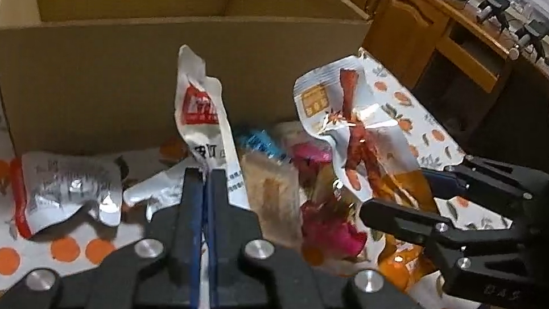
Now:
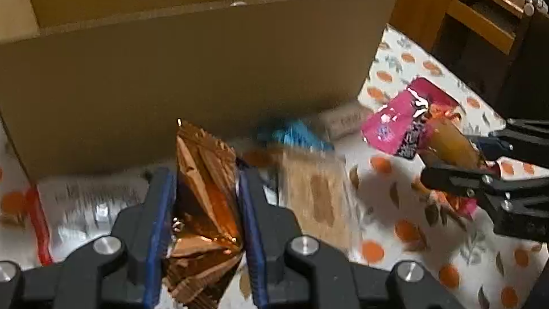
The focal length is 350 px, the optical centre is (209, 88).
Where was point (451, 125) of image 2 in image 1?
moved
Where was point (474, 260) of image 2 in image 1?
hidden
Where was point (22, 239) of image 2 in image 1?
[1, 202]
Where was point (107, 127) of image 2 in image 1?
[90, 112]
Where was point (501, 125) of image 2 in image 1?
[460, 160]
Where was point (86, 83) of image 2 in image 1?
[76, 72]
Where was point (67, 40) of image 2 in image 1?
[65, 33]
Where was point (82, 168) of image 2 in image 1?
[63, 147]
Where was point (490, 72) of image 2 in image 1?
[472, 111]
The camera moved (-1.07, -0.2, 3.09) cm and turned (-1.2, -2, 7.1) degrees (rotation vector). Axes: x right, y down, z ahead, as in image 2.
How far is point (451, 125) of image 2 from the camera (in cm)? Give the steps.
In image 1: it moved, so can't triangulate
Estimated depth ≈ 20.2 cm
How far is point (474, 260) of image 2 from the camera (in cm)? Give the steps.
In image 1: hidden, so can't triangulate
Estimated depth ≈ 18.8 cm
